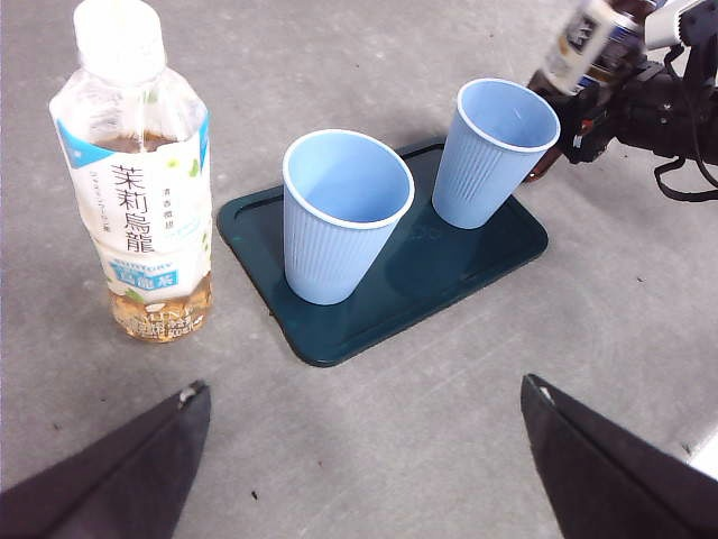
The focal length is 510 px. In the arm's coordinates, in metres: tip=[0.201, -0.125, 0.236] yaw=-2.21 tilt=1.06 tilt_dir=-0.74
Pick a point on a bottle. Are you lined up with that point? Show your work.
Bottle: at (130, 120)
Where the gripper would land if lowered straight down: below the picture
Error right in the picture ≈ -0.096 m
Error up in the picture ≈ 0.131 m
Picture right, in the arm's axes = (cos(yaw), sin(yaw)) = (cos(-2.21), sin(-2.21)) = (-0.597, -0.803)
Picture up, in the arm's axes = (-sin(yaw), cos(yaw)) = (0.803, -0.597)
Move = error right · picture right + error up · picture up = -0.096 · (-0.597, -0.803) + 0.131 · (0.803, -0.597) = (0.163, -0.001) m
Target = tip + move = (0.201, -0.125) + (0.163, -0.001) = (0.364, -0.126) m
Length of the move = √(0.163² + (-0.001)²) = 0.163 m
Lined up (within 0.02 m)? 0.163 ≥ 0.02, so no
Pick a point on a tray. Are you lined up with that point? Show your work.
Tray: at (432, 263)
Where the gripper would land if lowered straight down: below the picture
Error right in the picture ≈ 0.092 m
Error up in the picture ≈ 0.228 m
Picture right, in the arm's axes = (cos(yaw), sin(yaw)) = (cos(-2.21), sin(-2.21)) = (-0.597, -0.803)
Picture up, in the arm's axes = (-sin(yaw), cos(yaw)) = (0.803, -0.597)
Move = error right · picture right + error up · picture up = 0.092 · (-0.597, -0.803) + 0.228 · (0.803, -0.597) = (0.128, -0.210) m
Target = tip + move = (0.201, -0.125) + (0.128, -0.210) = (0.329, -0.335) m
Length of the move = √(0.128² + (-0.210)²) = 0.246 m
Lined up (within 0.02 m)? 0.246 ≥ 0.02, so no
